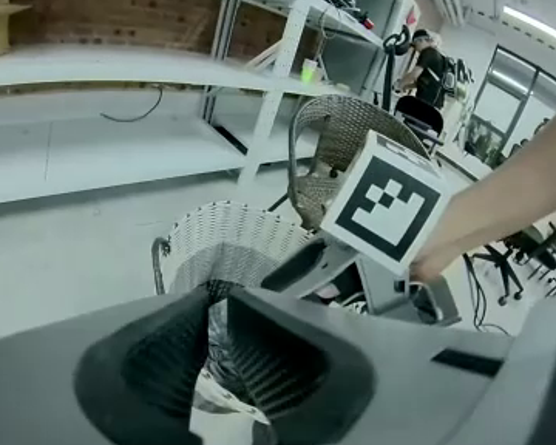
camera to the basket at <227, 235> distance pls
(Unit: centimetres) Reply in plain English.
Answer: The basket at <227, 235> appears at a camera distance of 62.3 centimetres.
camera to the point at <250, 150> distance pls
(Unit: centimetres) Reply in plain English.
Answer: The point at <250, 150> appears at a camera distance of 118.2 centimetres.
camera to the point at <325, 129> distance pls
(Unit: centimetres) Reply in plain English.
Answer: The point at <325, 129> appears at a camera distance of 81.7 centimetres.
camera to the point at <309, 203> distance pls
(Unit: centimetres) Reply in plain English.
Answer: The point at <309, 203> appears at a camera distance of 71.0 centimetres.
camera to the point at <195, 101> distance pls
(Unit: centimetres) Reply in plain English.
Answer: The point at <195, 101> appears at a camera distance of 133.7 centimetres.
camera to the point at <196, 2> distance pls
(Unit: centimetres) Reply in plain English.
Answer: The point at <196, 2> appears at a camera distance of 90.8 centimetres.
